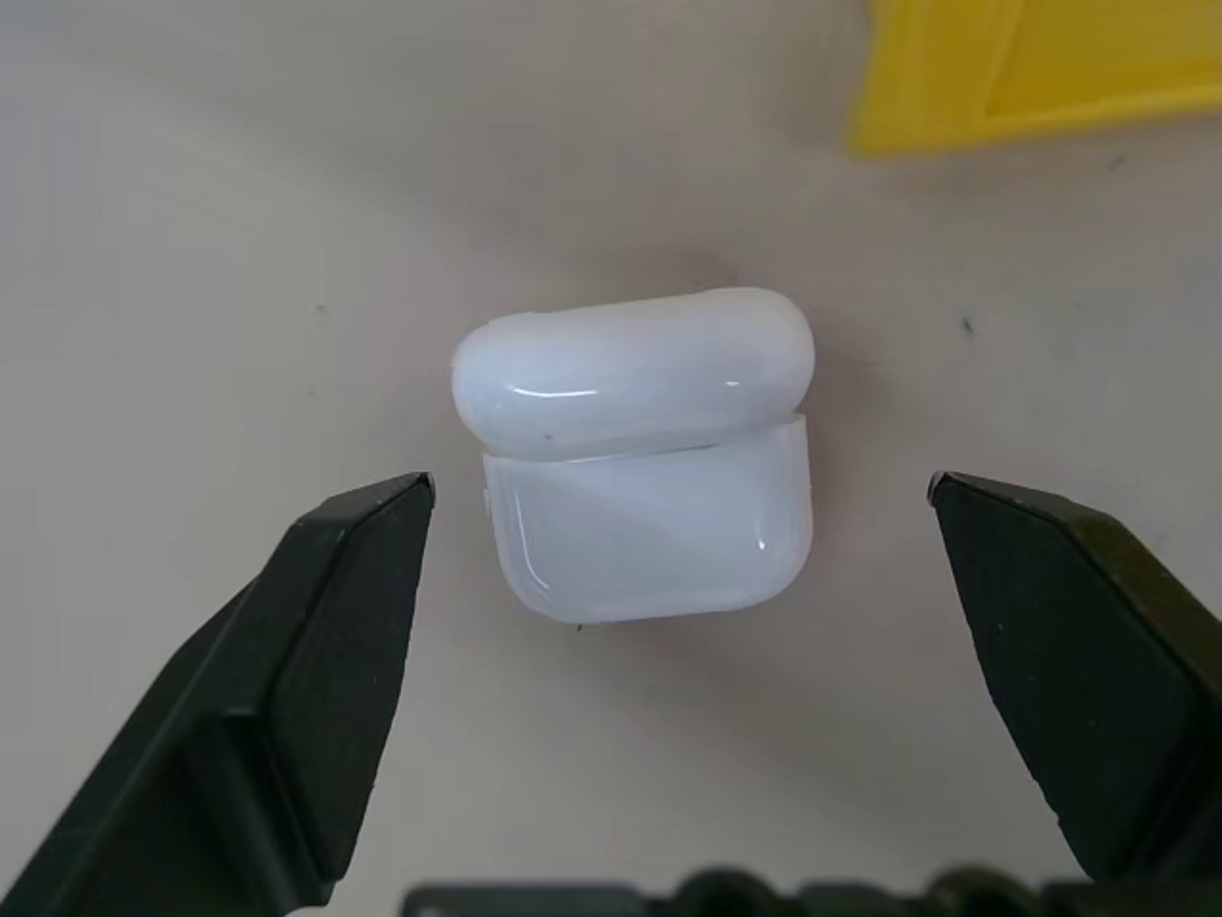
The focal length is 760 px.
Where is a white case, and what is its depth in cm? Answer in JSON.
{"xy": [640, 457], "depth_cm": 11.0}
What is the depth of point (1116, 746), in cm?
6.7
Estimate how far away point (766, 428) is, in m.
0.11
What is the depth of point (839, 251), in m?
0.12
